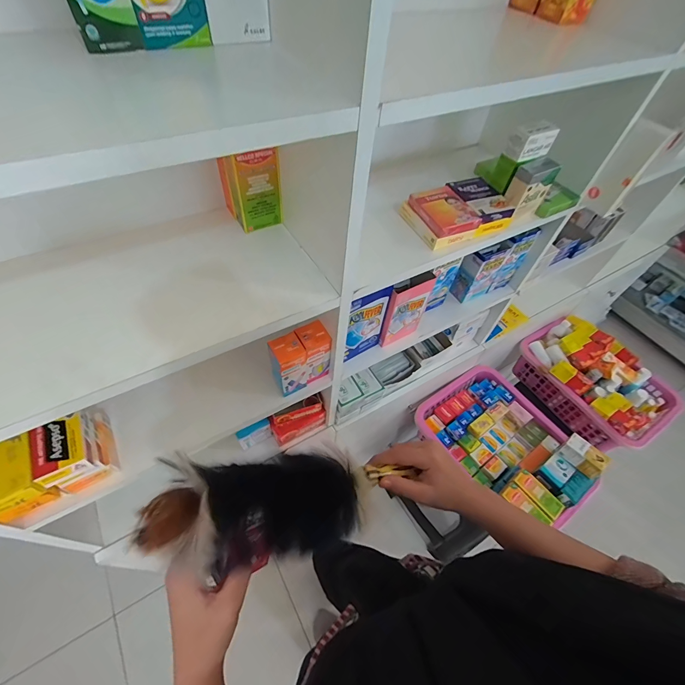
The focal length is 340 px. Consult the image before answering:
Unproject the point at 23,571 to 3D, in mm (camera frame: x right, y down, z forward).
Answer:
(-1091, 784, 1177)

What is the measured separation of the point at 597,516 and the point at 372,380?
2126 millimetres

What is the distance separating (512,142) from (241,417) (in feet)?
2.004

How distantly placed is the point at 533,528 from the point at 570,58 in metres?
0.882

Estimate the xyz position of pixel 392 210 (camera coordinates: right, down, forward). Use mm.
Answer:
(81, -215, 561)

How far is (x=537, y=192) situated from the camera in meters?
0.540

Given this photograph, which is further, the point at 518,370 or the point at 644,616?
the point at 518,370

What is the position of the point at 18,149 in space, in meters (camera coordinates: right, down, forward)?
(-0.334, -0.198, 0.354)

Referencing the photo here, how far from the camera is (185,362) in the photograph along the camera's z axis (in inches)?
15.21

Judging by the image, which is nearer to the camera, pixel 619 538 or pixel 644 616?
pixel 644 616

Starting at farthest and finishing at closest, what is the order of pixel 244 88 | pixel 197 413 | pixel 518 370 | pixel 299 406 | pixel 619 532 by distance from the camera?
pixel 619 532 → pixel 518 370 → pixel 299 406 → pixel 197 413 → pixel 244 88

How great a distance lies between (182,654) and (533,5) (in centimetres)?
90.4

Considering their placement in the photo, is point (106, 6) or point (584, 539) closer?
point (106, 6)

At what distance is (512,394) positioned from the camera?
0.971m

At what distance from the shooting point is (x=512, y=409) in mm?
957

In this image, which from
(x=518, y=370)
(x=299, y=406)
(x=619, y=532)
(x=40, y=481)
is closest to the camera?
(x=40, y=481)

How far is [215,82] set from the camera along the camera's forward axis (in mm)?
359

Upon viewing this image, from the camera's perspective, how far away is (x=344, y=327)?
1.678 ft

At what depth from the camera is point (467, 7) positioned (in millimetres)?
648

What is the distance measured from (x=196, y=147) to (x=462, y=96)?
0.238m

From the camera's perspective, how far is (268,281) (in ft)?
1.514

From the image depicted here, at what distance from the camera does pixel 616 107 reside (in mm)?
524

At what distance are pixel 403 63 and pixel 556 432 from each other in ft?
3.380
